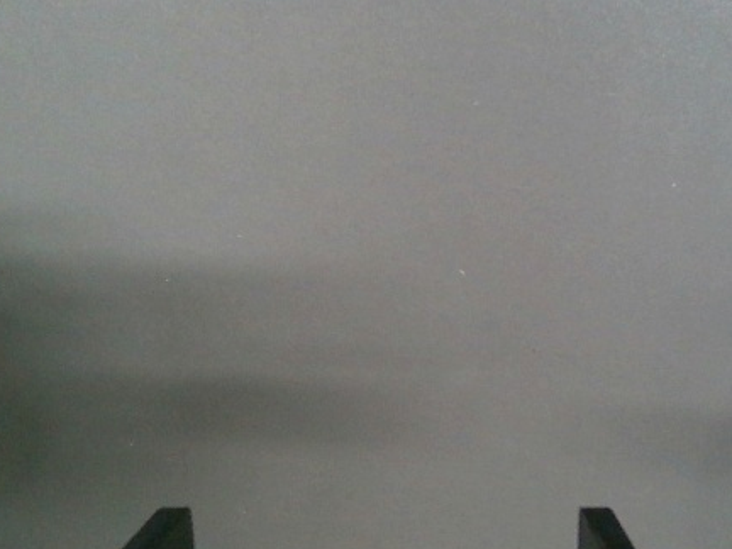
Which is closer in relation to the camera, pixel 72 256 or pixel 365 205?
pixel 365 205

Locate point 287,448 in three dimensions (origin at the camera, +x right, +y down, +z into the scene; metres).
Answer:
(-0.050, 0.111, 0.421)

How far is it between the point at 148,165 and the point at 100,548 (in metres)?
0.270

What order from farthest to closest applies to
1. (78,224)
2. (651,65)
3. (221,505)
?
(221,505) > (78,224) > (651,65)

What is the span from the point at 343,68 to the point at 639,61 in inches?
6.17

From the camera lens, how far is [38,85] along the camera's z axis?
386 millimetres

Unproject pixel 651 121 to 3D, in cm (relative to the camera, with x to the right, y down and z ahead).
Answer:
(15.3, -8.2, 34.2)

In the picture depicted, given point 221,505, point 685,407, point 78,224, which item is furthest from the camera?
point 221,505

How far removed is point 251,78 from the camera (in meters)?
0.368

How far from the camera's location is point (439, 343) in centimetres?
38.9

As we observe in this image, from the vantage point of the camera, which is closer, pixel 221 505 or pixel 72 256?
pixel 72 256

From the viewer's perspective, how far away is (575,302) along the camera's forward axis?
0.371m

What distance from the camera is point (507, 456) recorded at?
15.78 inches

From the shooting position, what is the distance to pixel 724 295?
0.358 metres

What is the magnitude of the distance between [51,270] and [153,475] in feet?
0.482

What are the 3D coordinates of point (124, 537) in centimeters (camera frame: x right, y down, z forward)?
(-16.6, 18.2, 45.6)

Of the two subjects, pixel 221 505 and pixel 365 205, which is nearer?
pixel 365 205

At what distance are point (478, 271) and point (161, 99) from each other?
0.203 metres

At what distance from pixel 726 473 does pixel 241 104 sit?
363 millimetres

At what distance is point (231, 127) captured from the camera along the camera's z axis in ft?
1.233

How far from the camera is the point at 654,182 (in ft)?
1.144

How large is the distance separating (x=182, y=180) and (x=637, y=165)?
25.6cm

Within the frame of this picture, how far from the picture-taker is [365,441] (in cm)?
41.2
